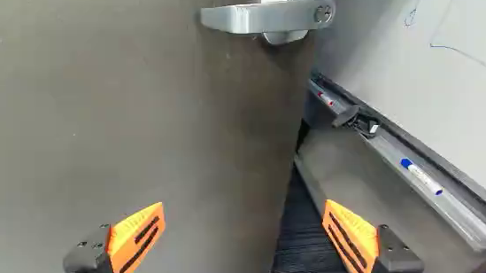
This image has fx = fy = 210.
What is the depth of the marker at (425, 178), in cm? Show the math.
Physical size ≈ 11.8 cm
Edge pixels: (403, 159), (441, 193)
Size in pixels = sqrt((441 - 403)^2 + (193 - 159)^2) = 51 px
Distance from the camera = focal length * physical size / size in pixels = 210 * 11.8 / 51 = 48.6 cm
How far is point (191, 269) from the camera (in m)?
0.498
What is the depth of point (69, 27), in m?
0.185
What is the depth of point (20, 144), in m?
0.211
